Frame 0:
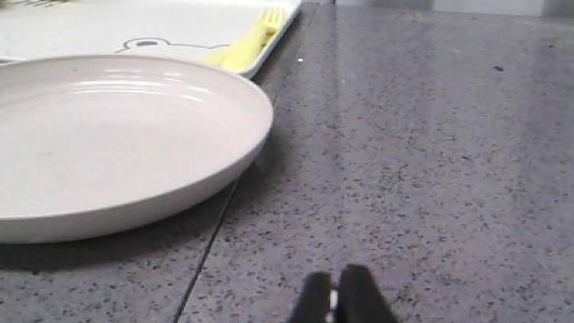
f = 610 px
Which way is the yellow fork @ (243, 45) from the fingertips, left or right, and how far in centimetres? In the left-right direction, the yellow fork @ (243, 45) is displaced from the claw by 7.8 centimeters to the left.
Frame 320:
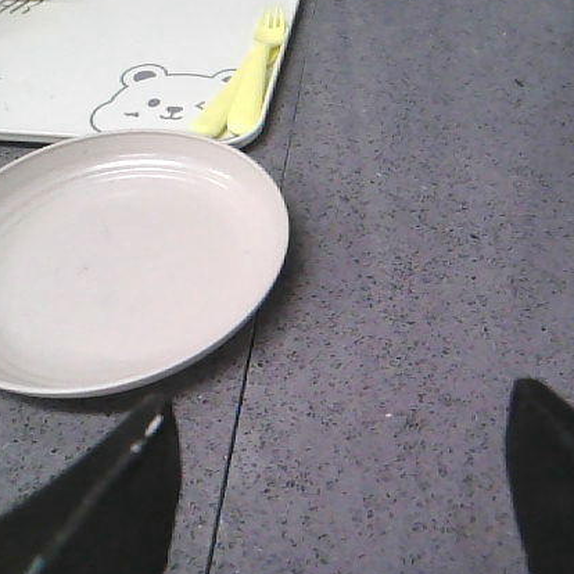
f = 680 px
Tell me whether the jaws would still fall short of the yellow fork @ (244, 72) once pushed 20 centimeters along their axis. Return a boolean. true
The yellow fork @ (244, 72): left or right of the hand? To grasp the yellow fork @ (244, 72), the jaws have to slide left.
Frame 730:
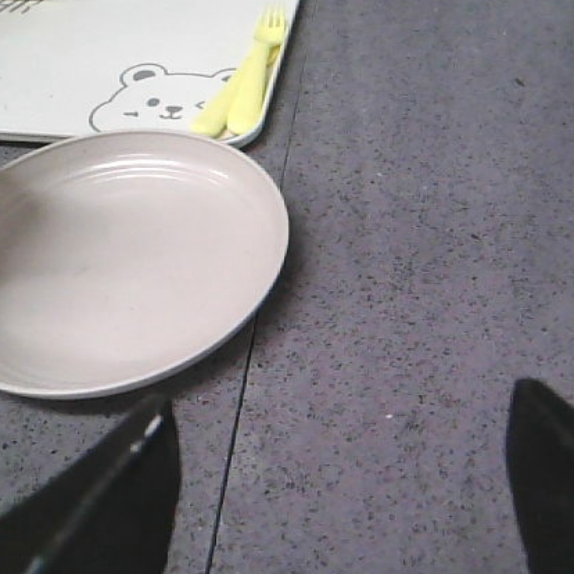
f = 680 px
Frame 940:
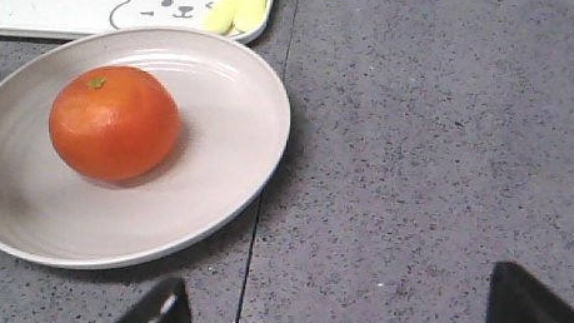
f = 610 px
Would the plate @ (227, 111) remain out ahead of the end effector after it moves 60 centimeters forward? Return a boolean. false
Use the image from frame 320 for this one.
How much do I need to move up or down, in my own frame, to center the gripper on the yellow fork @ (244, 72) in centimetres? To line the gripper up with the yellow fork @ (244, 72) in its own frame, it must move 1.6 centimeters up.
